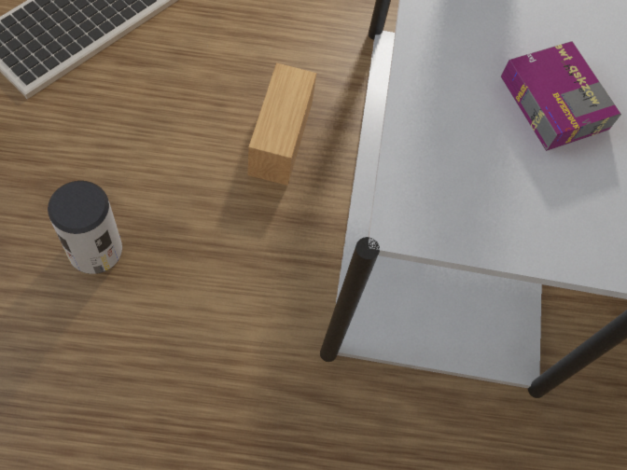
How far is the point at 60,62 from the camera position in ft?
3.49

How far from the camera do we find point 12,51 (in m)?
1.06

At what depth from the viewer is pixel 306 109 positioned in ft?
3.31

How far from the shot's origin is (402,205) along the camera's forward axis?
68.3 centimetres

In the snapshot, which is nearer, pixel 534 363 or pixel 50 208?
pixel 50 208

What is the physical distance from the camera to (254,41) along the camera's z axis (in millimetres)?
1127

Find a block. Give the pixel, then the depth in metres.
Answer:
(281, 124), 0.986 metres

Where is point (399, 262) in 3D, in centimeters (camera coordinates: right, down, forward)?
(10.9, 3.5, 98.4)

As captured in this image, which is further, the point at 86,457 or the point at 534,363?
the point at 534,363

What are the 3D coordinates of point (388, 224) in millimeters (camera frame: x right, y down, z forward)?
(65, -9, 674)

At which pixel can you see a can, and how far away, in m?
[85,226], 0.845 m

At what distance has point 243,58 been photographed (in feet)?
3.65

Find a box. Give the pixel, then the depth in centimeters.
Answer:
(560, 95), 71.7 centimeters

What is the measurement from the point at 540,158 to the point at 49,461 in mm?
606

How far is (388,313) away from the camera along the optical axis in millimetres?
953

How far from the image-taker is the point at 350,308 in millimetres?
765

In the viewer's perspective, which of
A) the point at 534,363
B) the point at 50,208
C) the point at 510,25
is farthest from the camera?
the point at 534,363

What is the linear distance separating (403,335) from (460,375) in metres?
0.08

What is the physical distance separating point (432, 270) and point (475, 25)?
326 mm

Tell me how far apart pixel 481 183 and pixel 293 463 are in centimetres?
39.1
